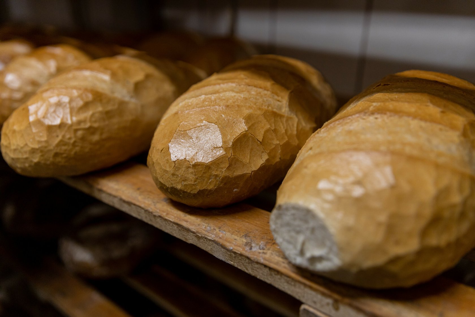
What's the camera's distance to the loaf of bread seen at [237, 130] (cm)? 45.0cm
From this vantage point, how far off is the cut end of loaf (cm)? 35.1cm
Measure the straight-line distance from the cut end of loaf seen at [304, 237] to the loaf of bread seen at [237, 130]. Use cm. 14.1cm
